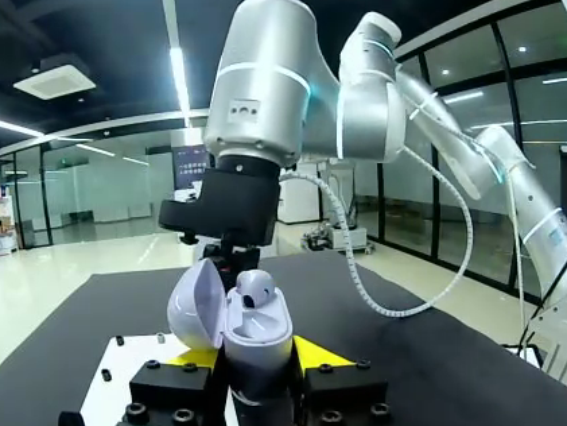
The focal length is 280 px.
[request] Distance of the open case at (251, 333) from the lens? Round it.
[reply] 0.1 m.
[request] depth from camera for the surface at (393, 266)
A. 2.7 m B. 1.6 m
[reply] A. 2.7 m
[request] Now find how far the surface at (251, 224) is from the surface at (46, 215).
A. 5.8 m B. 3.3 m
[reply] A. 5.8 m
[request] distance from camera to the surface at (265, 375)?
A. 0.1 m B. 0.2 m
[reply] A. 0.1 m
[request] What is the depth value of the surface at (82, 173)?
A. 2.1 m B. 1.1 m C. 0.6 m D. 4.2 m
[reply] D. 4.2 m
[request] If I'm looking through this camera, how far away is the surface at (120, 50)?
A. 2.4 m B. 1.1 m
[reply] A. 2.4 m
